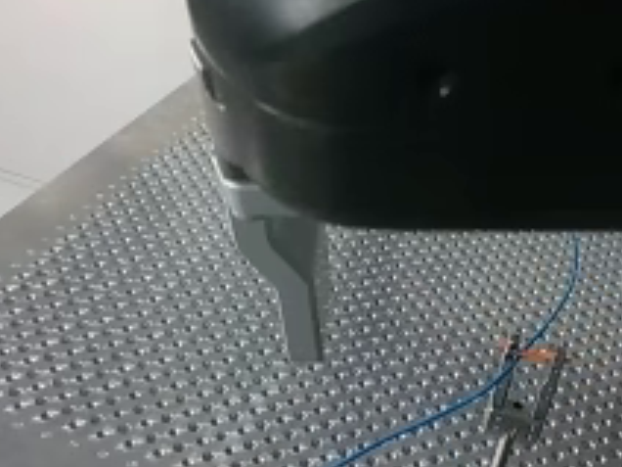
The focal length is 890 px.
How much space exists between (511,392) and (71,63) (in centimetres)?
155.7

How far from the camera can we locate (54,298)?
0.71m

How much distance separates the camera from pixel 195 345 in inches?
26.58

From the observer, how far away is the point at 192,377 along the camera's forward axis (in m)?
0.65

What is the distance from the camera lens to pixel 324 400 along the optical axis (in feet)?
2.08

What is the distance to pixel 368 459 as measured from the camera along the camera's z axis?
23.26 inches

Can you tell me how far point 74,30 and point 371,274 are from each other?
4.049 ft

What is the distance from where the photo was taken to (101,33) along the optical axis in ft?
5.89

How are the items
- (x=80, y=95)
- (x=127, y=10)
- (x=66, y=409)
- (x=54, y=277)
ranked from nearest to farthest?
(x=66, y=409)
(x=54, y=277)
(x=127, y=10)
(x=80, y=95)

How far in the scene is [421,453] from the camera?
60.0 cm

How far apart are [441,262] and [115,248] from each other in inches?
11.03

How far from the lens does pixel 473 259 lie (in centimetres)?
80.5

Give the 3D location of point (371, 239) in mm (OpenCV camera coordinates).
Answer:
(55, 5, 817)

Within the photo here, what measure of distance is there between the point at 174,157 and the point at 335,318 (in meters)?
0.28

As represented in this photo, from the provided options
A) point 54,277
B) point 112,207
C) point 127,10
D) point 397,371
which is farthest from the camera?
point 127,10

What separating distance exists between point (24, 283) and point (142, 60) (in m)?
1.14

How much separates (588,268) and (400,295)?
0.637ft

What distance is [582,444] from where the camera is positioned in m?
0.62

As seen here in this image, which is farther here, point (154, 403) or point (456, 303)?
point (456, 303)

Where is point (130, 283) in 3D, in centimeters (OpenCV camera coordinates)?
(-14.2, 4.0, 72.9)

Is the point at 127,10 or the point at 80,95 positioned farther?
the point at 80,95

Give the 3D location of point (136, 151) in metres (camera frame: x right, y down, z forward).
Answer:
(-0.168, -0.079, 0.906)

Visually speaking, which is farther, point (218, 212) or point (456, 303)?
point (218, 212)
